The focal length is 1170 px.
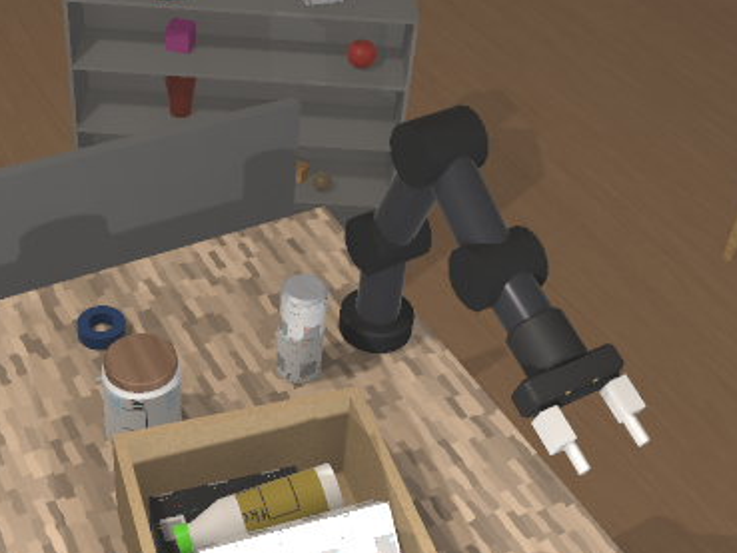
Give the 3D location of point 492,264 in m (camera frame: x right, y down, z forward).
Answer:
(0.124, -0.012, 1.187)

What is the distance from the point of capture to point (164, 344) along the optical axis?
126.0 cm

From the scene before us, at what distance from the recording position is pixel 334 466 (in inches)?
51.08

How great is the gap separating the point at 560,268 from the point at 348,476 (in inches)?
66.51

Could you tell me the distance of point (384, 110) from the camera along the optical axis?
2.515 metres

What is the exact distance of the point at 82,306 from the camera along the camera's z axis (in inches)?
57.44

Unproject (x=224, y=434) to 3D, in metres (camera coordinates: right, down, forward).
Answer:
(-0.147, 0.162, 1.196)

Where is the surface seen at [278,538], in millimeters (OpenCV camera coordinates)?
(-79, 231, 1036)

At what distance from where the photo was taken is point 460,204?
1.207 metres

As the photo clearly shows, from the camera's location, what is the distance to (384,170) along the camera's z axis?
2602mm

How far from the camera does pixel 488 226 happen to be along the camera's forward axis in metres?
1.205

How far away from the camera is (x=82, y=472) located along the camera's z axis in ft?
4.154

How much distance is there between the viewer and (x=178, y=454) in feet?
3.910
